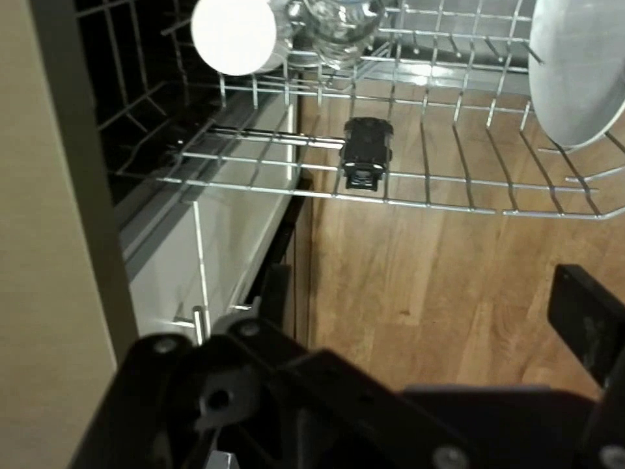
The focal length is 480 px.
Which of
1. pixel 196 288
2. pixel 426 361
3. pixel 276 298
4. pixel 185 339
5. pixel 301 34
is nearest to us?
pixel 185 339

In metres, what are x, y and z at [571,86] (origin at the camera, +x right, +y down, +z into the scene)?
(0.250, -0.142, 0.449)

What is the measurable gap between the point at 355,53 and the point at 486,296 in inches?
45.23

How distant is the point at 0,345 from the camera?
1.349 ft

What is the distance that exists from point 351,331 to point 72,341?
1311 mm

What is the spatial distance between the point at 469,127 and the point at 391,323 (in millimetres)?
709

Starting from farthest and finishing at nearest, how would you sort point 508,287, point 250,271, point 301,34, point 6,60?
1. point 508,287
2. point 250,271
3. point 301,34
4. point 6,60

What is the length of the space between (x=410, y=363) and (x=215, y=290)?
1.156 metres

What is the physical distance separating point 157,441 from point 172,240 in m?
0.444

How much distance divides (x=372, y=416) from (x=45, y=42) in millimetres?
288

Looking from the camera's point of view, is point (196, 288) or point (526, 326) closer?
point (196, 288)

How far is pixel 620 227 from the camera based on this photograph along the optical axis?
124.5 cm

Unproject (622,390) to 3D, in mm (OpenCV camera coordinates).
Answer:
(56, 28, 83)

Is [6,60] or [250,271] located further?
[250,271]

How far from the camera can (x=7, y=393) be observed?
44.7 cm

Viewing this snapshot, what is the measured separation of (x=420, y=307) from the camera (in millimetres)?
1524

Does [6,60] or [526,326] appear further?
[526,326]

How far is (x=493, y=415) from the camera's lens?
3.44 inches

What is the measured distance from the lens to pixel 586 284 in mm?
137

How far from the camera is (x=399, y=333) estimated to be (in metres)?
1.603

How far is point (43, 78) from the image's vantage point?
27.9 cm

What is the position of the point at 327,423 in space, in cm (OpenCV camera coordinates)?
(0.3, 3.3, 8.4)

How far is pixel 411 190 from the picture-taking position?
4.238 ft
